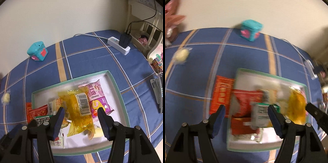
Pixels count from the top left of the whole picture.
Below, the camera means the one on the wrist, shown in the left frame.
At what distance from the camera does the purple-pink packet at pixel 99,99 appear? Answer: The depth is 175 millimeters.
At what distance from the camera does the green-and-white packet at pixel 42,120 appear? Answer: The depth is 158 millimeters.
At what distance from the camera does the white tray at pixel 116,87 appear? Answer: The depth is 221 millimeters.
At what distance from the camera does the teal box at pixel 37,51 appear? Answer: The depth is 295 millimeters.
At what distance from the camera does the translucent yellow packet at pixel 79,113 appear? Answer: The depth is 144 millimeters.
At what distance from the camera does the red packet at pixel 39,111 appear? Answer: The depth is 194 millimeters.
